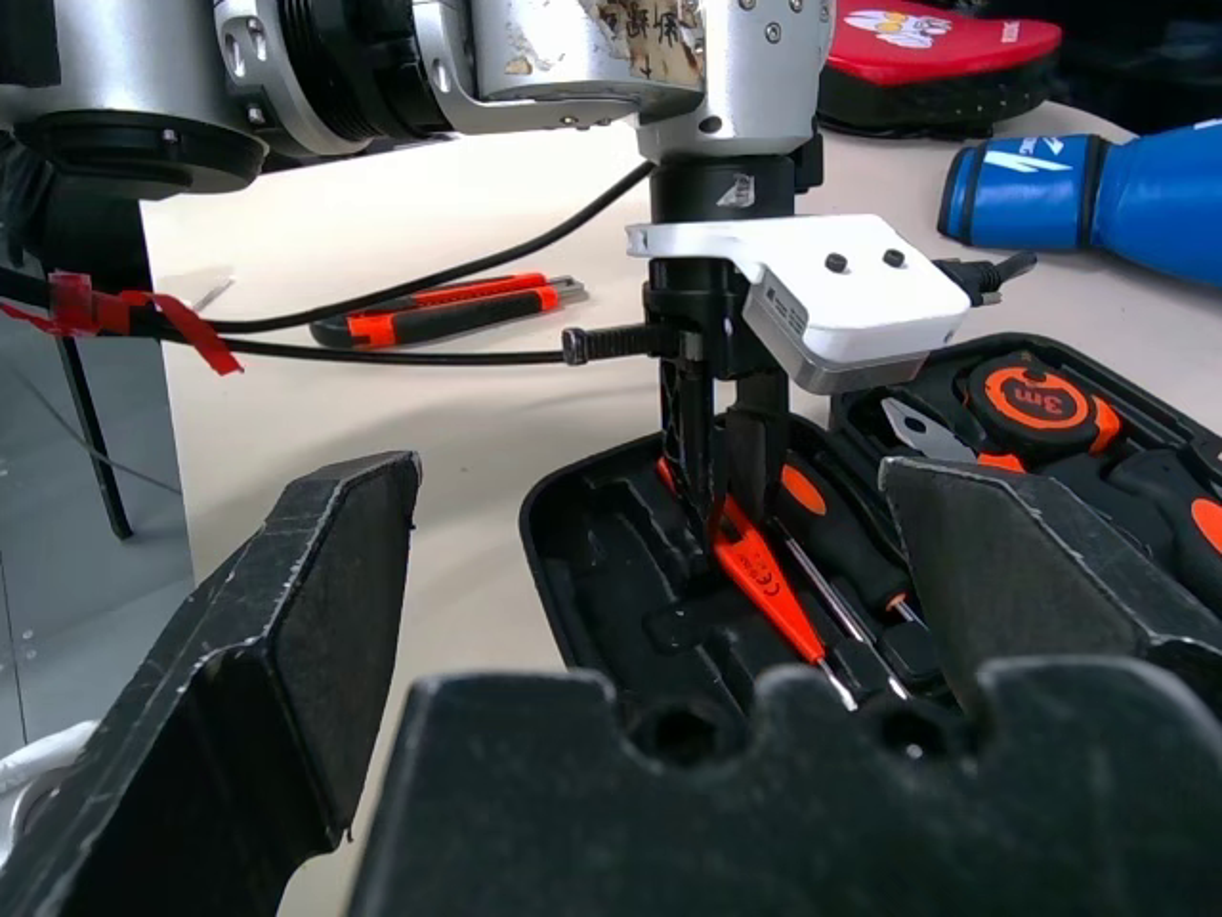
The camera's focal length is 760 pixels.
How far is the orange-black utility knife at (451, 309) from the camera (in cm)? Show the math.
Physical span ≈ 14.7 cm
Opposite edges: (319, 343), (572, 280)
Span in the image = sqrt((572 - 319)^2 + (343 - 280)^2) = 261 px
Depth = focal length * physical span / span in the image = 760 * 14.7 / 261 = 42.8 cm
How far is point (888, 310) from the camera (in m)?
0.18
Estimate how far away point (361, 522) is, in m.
0.08
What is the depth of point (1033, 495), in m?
0.07
